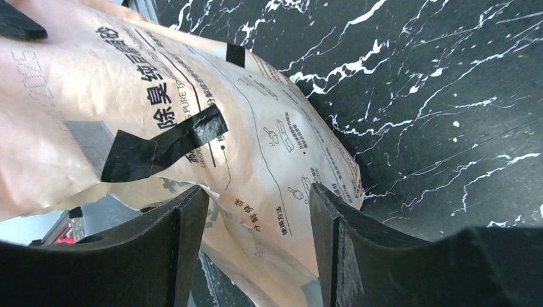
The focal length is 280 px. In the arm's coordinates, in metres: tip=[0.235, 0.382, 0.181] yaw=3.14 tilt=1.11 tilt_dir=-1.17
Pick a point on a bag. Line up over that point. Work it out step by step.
Bag: at (128, 96)
Spot straight below the gripper: (290, 187)
Gap right in the picture ≈ -0.037 m
Gap up in the picture ≈ 0.046 m
Picture right, in the arm's axes = (cos(yaw), sin(yaw)) = (cos(3.14), sin(3.14)) = (-1.000, 0.002)
Picture up, in the arm's axes = (-sin(yaw), cos(yaw)) = (-0.002, -1.000)
Move = gap right * picture right + gap up * picture up = -0.037 * (-1.000, 0.002) + 0.046 * (-0.002, -1.000) = (0.037, -0.046) m
New position = tip + move = (0.235, 0.382) + (0.037, -0.046) = (0.272, 0.336) m
Distance to move = sqrt(0.037^2 + (-0.046)^2) = 0.059 m
Lined up already (within 0.02 m)? 0.059 >= 0.02, so no
